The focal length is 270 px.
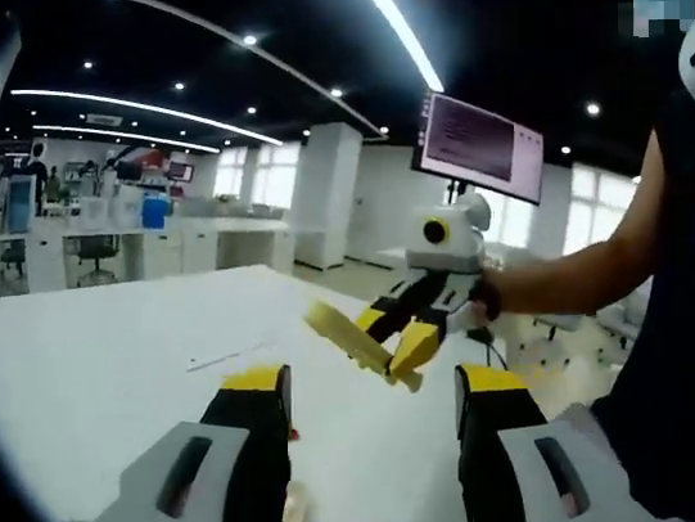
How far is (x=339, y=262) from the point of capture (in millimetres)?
5001

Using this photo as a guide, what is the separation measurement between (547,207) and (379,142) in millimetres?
3528

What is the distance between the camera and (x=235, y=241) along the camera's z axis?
3.398m

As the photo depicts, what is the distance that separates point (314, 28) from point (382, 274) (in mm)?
3986

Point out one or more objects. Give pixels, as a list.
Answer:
- broad white desk (105, 370)

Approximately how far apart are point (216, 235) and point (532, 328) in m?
3.835

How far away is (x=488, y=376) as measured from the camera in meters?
0.086

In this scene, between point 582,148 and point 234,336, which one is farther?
point 582,148

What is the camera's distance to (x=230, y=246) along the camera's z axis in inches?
135.90

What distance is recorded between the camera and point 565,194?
345.9cm

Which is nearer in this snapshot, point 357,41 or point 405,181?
point 357,41

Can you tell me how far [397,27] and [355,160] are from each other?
3249mm

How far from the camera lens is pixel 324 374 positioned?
0.567m

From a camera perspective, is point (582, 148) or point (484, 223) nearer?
point (484, 223)

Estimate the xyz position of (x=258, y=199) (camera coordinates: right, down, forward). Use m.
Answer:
(-2.076, -1.399, 5.981)

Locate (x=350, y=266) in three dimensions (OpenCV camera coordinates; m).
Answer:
(0.049, 0.108, 5.124)

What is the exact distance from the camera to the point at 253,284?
1095 millimetres

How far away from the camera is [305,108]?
4.250m
